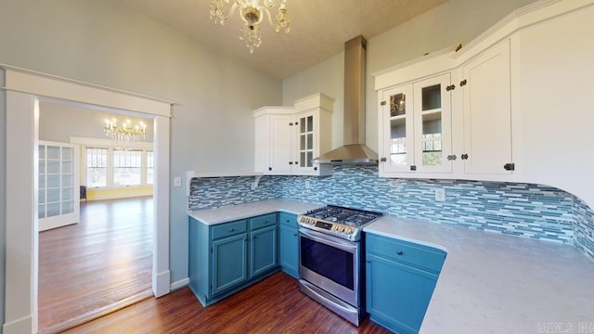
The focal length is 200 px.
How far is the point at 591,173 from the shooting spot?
1.02 metres

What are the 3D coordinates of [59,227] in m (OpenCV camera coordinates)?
(-5.41, 1.39, 4.66)

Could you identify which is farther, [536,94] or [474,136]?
[474,136]

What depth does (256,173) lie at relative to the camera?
3037 millimetres

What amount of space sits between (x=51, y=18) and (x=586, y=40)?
145 inches

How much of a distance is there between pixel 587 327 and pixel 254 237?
2.40m

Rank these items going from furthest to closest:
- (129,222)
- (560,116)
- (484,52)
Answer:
1. (129,222)
2. (484,52)
3. (560,116)

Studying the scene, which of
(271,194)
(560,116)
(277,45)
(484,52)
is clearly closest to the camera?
(560,116)

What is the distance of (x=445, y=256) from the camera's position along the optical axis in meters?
1.50

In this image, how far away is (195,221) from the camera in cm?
241

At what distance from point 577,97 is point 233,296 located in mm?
3119

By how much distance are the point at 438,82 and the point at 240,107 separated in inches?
96.9

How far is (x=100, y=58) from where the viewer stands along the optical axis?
6.42 ft

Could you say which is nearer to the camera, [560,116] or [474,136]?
[560,116]

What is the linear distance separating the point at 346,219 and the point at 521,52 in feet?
5.77

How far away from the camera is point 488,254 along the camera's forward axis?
1332 millimetres

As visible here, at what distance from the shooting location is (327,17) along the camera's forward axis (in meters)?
2.16

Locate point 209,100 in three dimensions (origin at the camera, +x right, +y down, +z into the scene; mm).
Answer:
(-1172, -887, 2730)

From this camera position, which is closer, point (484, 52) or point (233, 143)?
point (484, 52)

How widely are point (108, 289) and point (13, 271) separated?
3.35 feet

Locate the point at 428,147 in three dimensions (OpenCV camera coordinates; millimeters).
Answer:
(1203, -174, 1872)

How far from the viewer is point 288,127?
9.97 ft

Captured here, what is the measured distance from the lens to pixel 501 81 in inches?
53.8
